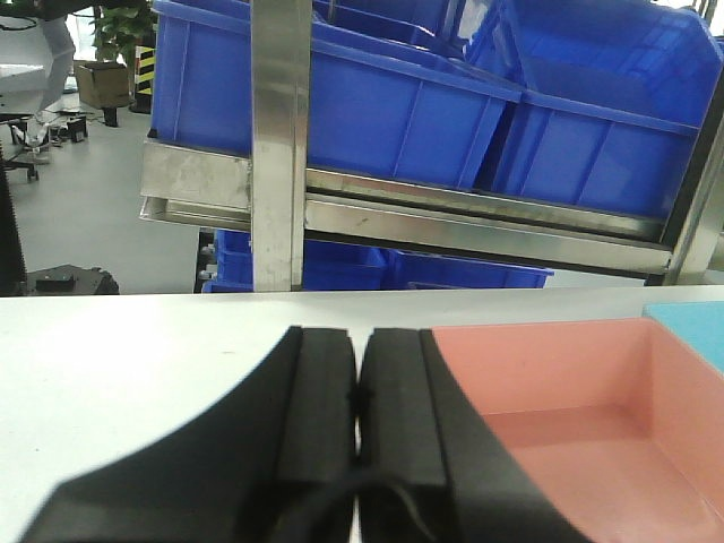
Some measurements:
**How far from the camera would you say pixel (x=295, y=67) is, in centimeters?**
58.5 cm

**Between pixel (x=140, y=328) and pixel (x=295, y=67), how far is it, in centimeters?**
31.9 cm

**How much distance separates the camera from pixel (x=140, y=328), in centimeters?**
59.1 cm

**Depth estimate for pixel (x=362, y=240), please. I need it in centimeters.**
77.8 cm

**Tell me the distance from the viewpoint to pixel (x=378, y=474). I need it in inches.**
2.8 in

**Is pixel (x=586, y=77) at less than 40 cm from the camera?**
no

